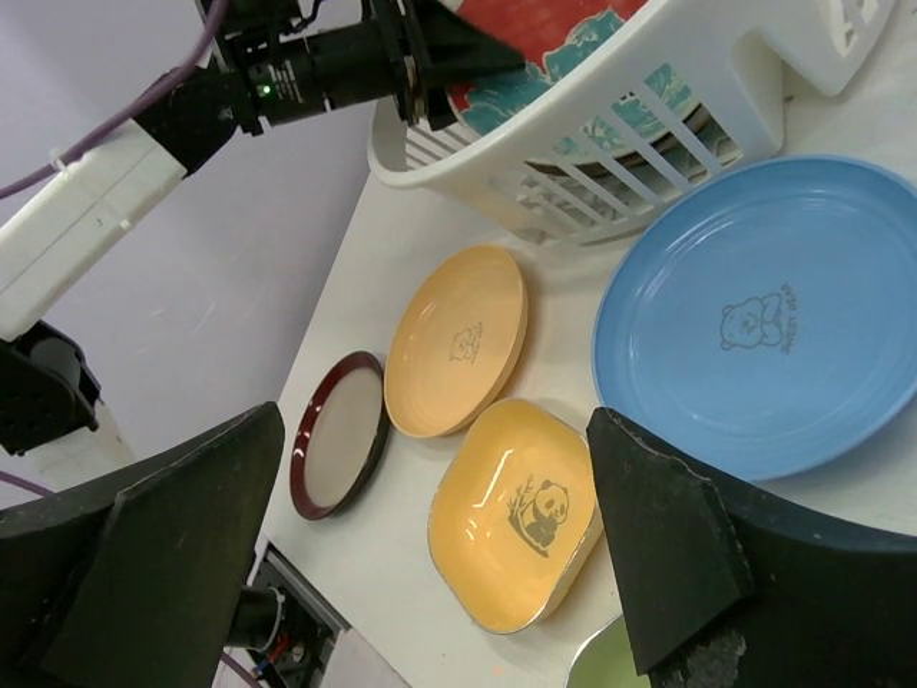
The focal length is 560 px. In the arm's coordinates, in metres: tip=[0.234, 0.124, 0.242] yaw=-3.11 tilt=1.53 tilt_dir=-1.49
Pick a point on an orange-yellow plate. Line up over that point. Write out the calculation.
Orange-yellow plate: pixel (513, 529)
Going straight down, the gripper lands at: (790, 565)
Gap right in the image ≈ -0.182 m
Gap up in the image ≈ 0.062 m
Image right, in the arm's axes = (cos(yaw), sin(yaw)) = (cos(-3.11), sin(-3.11)) = (-1.000, -0.032)
Image up, in the arm's axes = (-sin(yaw), cos(yaw)) = (0.032, -1.000)
Move = gap right × image right + gap up × image up = -0.182 × (-1.000, -0.032) + 0.062 × (0.032, -1.000) = (0.184, -0.056) m
Goal = tip + move = (0.234, 0.124) + (0.184, -0.056) = (0.418, 0.068) m
Length of the move = √(0.184² + (-0.056)²) = 0.192 m
Lined up before the move (within 0.02 m)? 0.192 ≥ 0.02, so no
